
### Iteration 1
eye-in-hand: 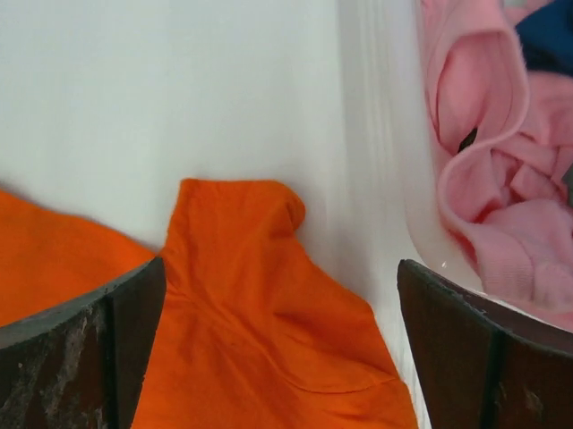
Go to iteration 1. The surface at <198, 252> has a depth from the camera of eleven inches.
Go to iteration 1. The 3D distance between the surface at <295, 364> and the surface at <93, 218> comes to eight inches.

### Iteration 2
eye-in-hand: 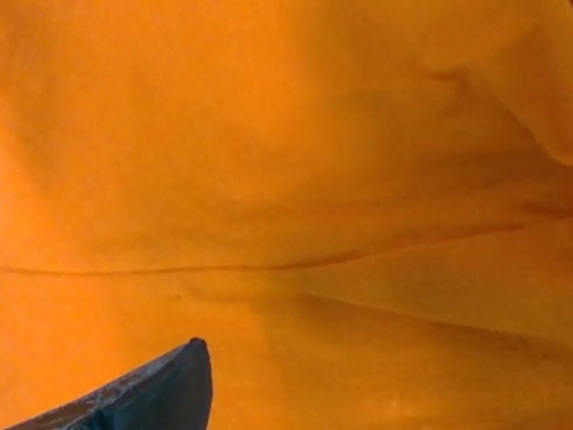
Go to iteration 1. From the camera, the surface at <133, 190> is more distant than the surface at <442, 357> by eight inches.
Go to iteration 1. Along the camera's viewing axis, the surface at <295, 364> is ten inches out.
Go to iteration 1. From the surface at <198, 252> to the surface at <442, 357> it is eight inches.
